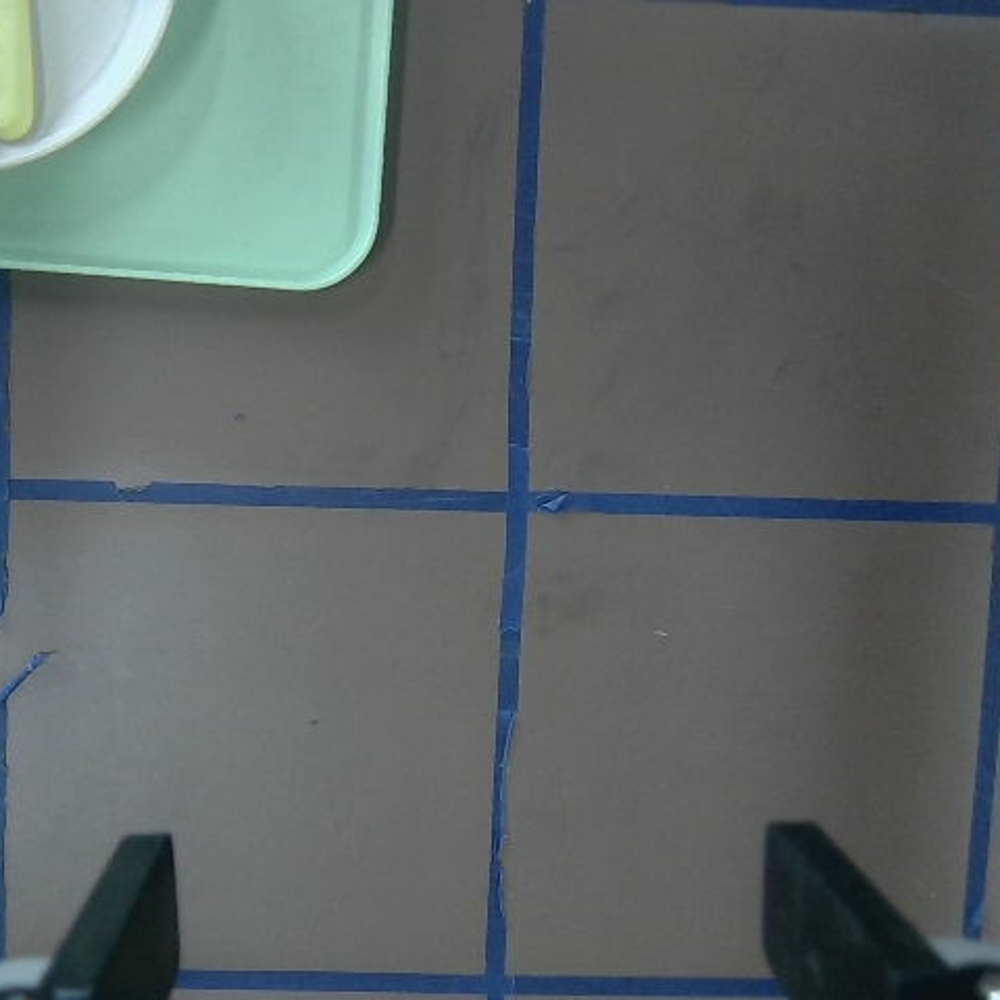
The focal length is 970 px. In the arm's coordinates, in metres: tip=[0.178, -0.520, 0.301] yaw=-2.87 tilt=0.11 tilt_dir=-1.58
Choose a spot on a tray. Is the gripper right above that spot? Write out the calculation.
Tray: at (232, 171)
Spot straight below the gripper: (405, 624)
Gap right in the image ≈ -0.076 m
Gap up in the image ≈ 0.212 m
Image right, in the arm's axes = (cos(yaw), sin(yaw)) = (cos(-2.87), sin(-2.87)) = (-0.963, -0.268)
Image up, in the arm's axes = (-sin(yaw), cos(yaw)) = (0.268, -0.963)
Move = gap right × image right + gap up × image up = -0.076 × (-0.963, -0.268) + 0.212 × (0.268, -0.963) = (0.130, -0.184) m
Target = tip + move = (0.178, -0.520) + (0.130, -0.184) = (0.308, -0.704) m
Length of the move = √(0.130² + (-0.184)²) = 0.225 m
Lined up (within 0.02 m)? 0.225 ≥ 0.02, so no
